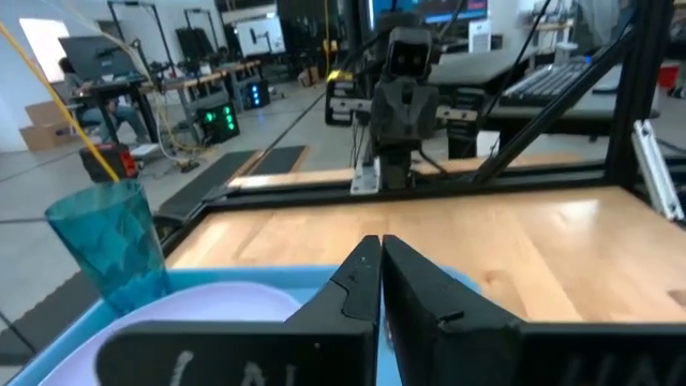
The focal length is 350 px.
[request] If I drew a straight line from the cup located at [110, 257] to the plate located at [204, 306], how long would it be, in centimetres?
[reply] roughly 11 centimetres
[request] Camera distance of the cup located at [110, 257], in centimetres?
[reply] roughly 36 centimetres
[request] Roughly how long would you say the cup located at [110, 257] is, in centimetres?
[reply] roughly 15 centimetres
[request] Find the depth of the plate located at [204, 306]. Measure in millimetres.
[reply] roughly 392 millimetres
